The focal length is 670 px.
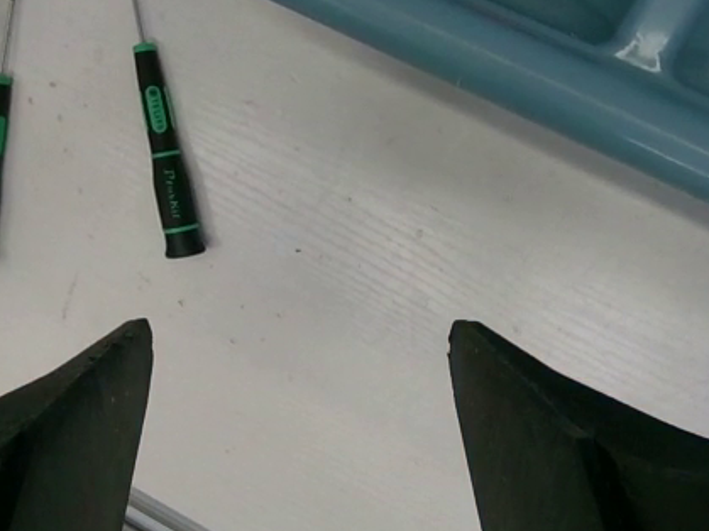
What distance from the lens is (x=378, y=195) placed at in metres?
0.291

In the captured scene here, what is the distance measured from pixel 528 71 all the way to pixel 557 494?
0.124 metres

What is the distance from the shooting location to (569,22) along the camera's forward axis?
24.8cm

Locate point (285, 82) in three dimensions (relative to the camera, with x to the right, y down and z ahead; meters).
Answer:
(-0.030, -0.080, 0.285)

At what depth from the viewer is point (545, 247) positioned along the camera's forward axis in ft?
0.929

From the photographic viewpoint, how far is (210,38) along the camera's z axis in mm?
286

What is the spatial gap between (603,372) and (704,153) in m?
0.137

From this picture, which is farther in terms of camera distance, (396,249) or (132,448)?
(396,249)

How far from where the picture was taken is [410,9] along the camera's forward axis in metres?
0.183

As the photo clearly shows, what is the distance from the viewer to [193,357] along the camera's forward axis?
0.331 meters

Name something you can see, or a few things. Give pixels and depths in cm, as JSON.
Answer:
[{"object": "teal-blue plastic tray", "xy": [483, 51], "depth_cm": 18.2}]

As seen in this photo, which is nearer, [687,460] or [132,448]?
[687,460]

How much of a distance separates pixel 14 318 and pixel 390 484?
0.704 feet

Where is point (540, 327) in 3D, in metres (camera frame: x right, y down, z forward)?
(0.079, 0.026, 0.293)

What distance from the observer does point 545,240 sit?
28.2 cm

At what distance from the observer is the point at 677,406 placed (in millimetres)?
291

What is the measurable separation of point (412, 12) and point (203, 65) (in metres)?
0.137
